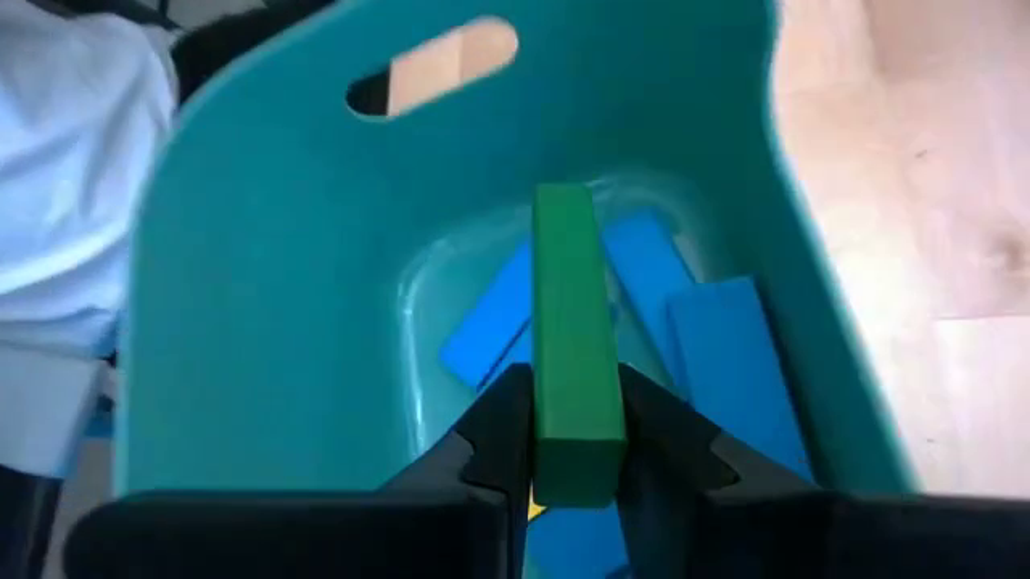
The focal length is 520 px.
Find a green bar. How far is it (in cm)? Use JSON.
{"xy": [581, 427], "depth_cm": 8.2}
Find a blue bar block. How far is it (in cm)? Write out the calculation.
Pixel: (646, 259)
Opposite edges: (634, 310), (692, 279)
Size in the image = √((692 − 634)² + (310 − 279)²) = 66 px
Physical size ≈ 2.4 cm
Distance from the camera = focal length × physical size / size in the image = 520 × 2.4 / 66 = 18.9 cm
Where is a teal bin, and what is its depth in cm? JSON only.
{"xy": [333, 222], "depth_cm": 20.8}
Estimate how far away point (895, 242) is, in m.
0.190
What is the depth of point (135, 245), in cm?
15.2
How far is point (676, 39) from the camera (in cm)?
14.5
